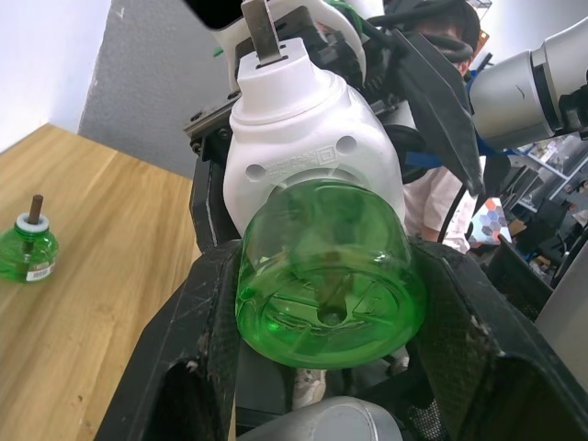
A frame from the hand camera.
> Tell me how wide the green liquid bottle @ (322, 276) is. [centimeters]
Somewhere near 4 centimeters.
